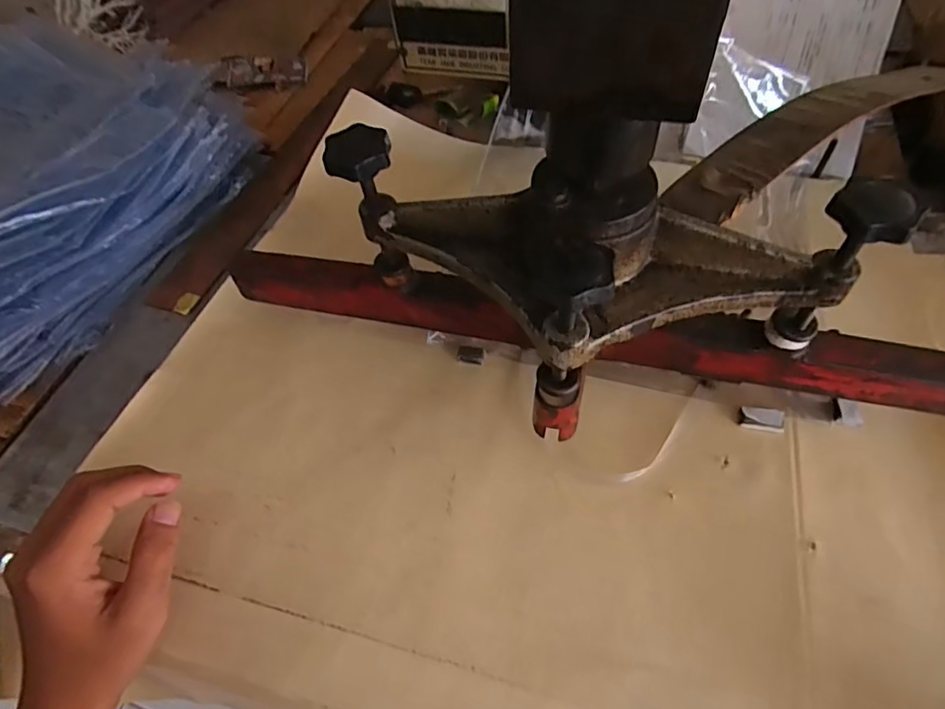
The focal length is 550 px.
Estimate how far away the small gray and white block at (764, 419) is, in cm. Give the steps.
Opposite edges: (738, 415), (785, 421)
Physical span: about 3.0 cm
Apparent span = sqrt((785 - 738)^2 + (421 - 415)^2) = 47 px
Depth = focal length * physical span / apparent span = 550 * 3.0 / 47 = 35.1 cm
